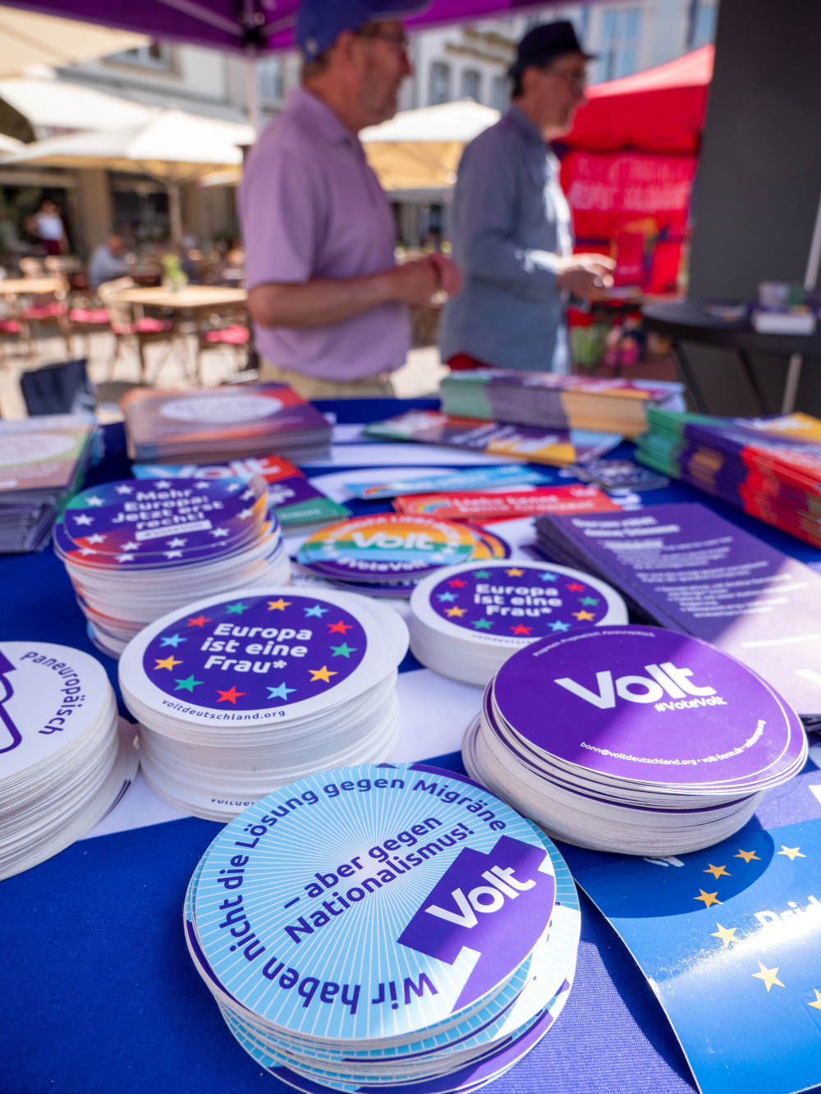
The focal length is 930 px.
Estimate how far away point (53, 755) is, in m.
0.27
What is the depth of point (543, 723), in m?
0.28
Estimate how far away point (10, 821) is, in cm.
26.8
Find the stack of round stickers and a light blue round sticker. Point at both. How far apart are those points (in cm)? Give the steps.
Stack of round stickers: at (634, 739), depth ~ 27.2 cm
Light blue round sticker: at (373, 903), depth ~ 25.2 cm
Offset across the image ~ 8.6 cm
Depth offset = 27.2 - 25.2 = 2.0 cm
Straight-line distance = sqrt(offset across the image**2 + depth offset**2) = sqrt(8.6**2 + 2.0**2) = 8.8 cm
